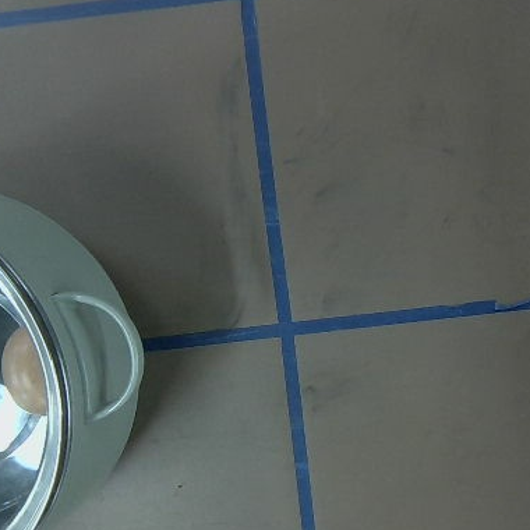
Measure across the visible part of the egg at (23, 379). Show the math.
Physical size ~ 5.2 cm
Endpoints: (15, 330), (29, 413)
Size in the image = sqrt((29 - 15)**2 + (413 - 330)**2) = 84 px
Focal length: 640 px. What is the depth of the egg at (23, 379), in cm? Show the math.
Distance from the camera = focal length * physical size / size in the image = 640 * 5.2 / 84 = 39.6 cm
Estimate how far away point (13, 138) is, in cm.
45.4
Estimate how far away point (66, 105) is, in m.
0.452
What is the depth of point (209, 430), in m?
0.479
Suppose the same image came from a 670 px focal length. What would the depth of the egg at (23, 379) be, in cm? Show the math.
Distance from the camera = focal length * physical size / size in the image = 670 * 5.2 / 84 = 41.5 cm
